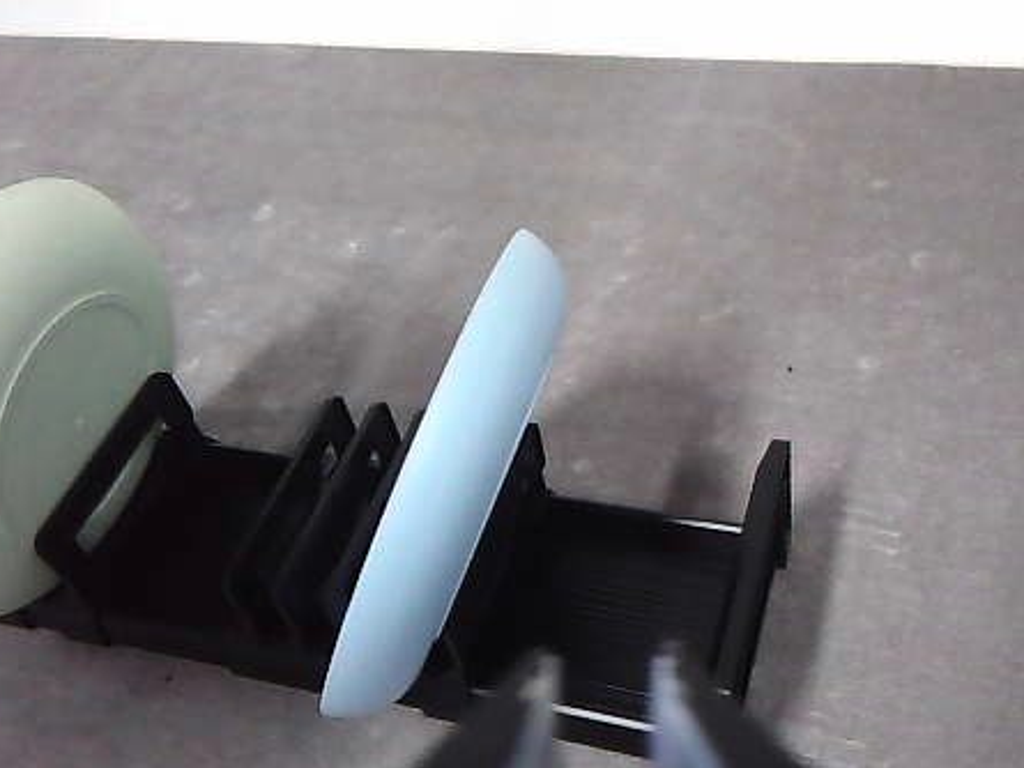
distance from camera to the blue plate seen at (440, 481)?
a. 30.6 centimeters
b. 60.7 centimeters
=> a.
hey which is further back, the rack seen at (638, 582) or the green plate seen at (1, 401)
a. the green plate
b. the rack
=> b.
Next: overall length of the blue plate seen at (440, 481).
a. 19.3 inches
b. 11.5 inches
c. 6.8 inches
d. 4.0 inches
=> c.
